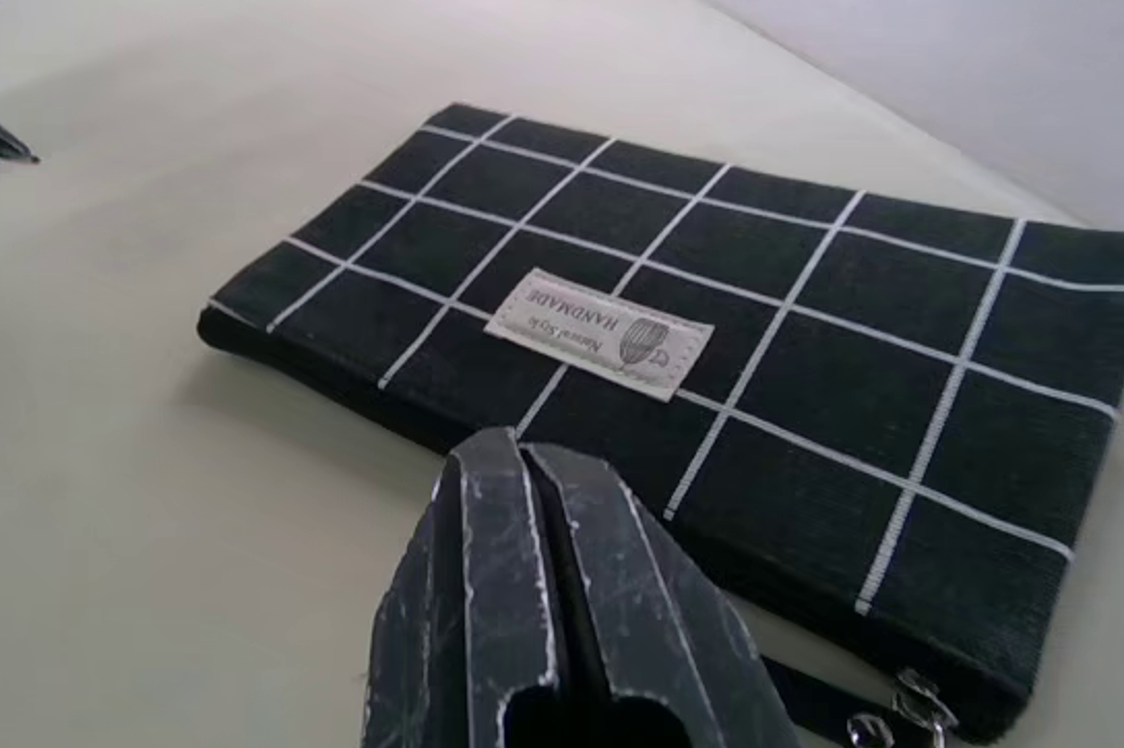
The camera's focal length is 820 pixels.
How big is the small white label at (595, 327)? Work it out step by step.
Real span: about 5.2 cm
Opposite edges: (510, 295), (691, 365)
Apparent span = sqrt((691 - 510)^2 + (365 - 295)^2) = 194 px
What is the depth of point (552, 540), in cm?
7.1
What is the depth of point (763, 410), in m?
0.18
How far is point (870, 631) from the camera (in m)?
0.15
